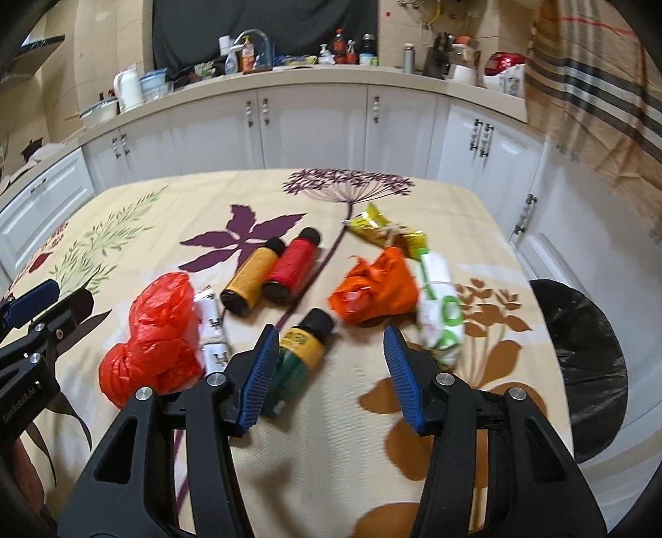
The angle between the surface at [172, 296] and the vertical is 66 deg.
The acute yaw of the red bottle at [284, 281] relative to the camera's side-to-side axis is 68 deg.
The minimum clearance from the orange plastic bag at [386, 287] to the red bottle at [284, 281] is 27mm.
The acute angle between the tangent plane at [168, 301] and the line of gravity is 68 deg.
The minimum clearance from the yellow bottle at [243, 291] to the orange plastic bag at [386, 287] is 48mm.
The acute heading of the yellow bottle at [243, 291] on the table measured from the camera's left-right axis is 67 deg.
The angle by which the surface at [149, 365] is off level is 56 deg.
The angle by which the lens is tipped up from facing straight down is 46 deg.
